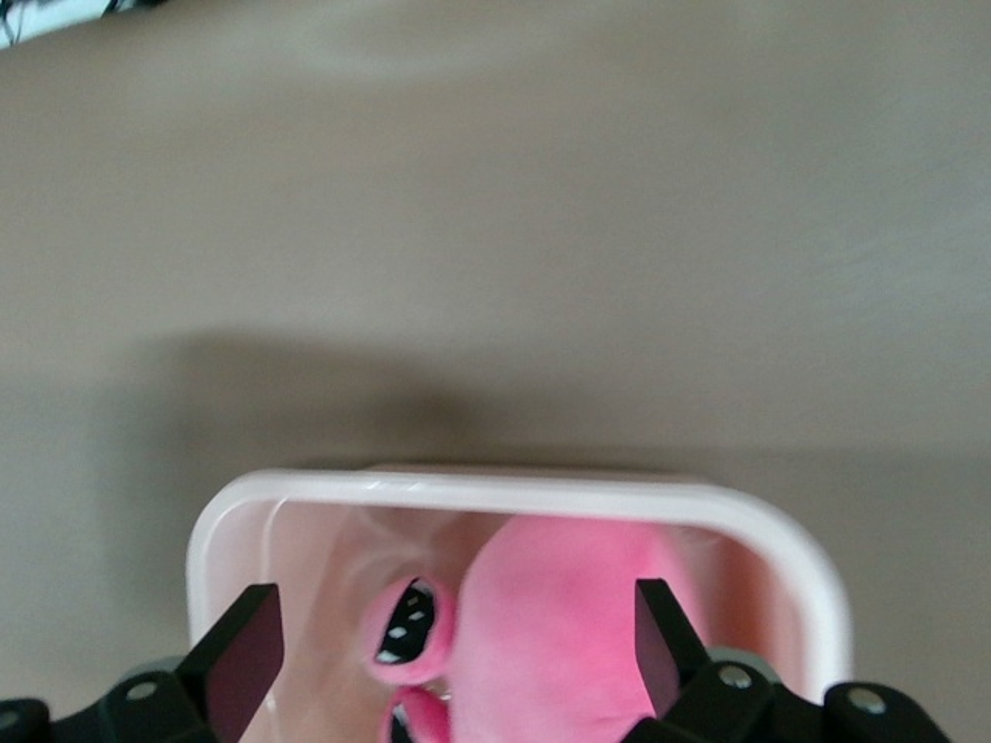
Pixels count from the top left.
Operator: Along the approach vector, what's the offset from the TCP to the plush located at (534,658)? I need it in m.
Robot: 0.108 metres
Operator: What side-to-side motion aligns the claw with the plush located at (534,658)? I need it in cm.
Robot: right: 2.9 centimetres
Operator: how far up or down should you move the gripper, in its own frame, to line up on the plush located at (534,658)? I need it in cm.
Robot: down: 8.8 centimetres
